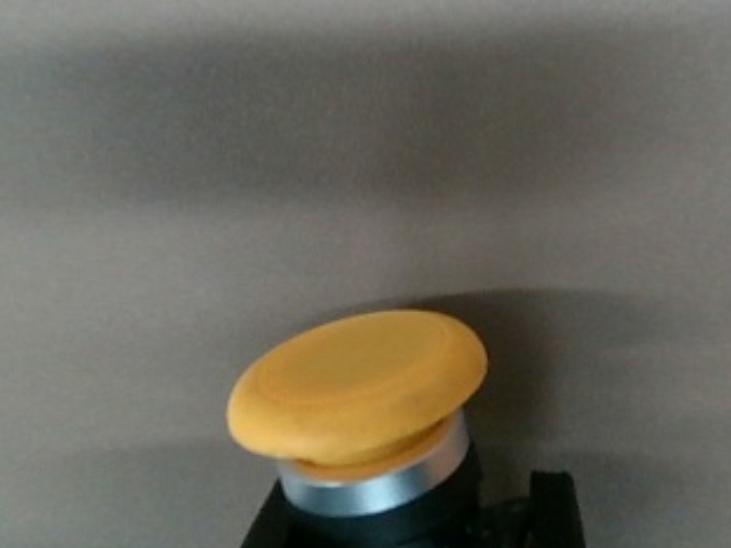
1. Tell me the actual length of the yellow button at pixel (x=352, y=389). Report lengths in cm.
3.7
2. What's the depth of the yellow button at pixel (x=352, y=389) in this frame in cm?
12.5
